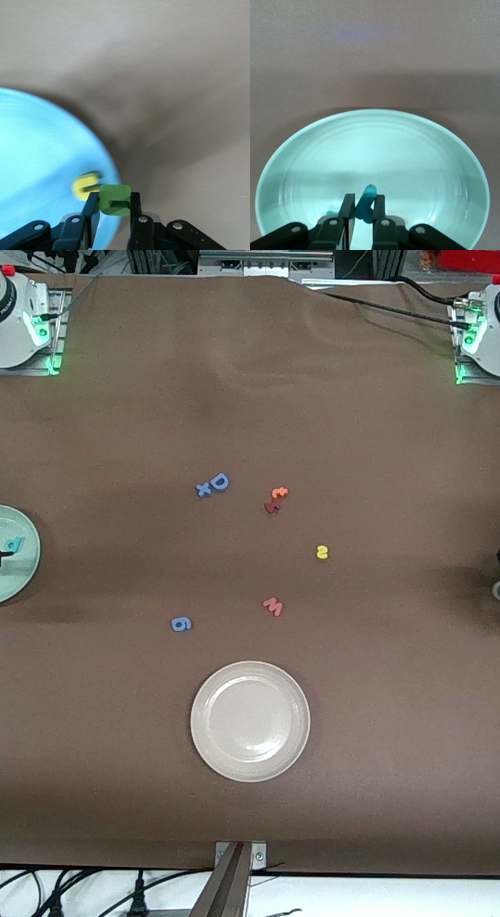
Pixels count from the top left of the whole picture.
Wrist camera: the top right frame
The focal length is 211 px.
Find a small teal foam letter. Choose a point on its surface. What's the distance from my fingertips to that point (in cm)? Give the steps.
Where the fingertips would meet: at (365, 207), depth ~ 16.4 cm
Small teal foam letter: at (365, 203), depth ~ 14.9 cm
Forward = object depth - fingertip depth = 14.9 - 16.4 = -1.5 cm
Right of the fingertips ~ 0.1 cm
Down from the fingertips ~ -0.9 cm
Distance = sqrt(forward**2 + right**2 + down**2) = sqrt((-1.5)**2 + 0.1**2 + (-0.9)**2) = 1.8 cm
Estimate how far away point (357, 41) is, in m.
0.15
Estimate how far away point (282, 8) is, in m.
0.14
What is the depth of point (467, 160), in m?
0.17
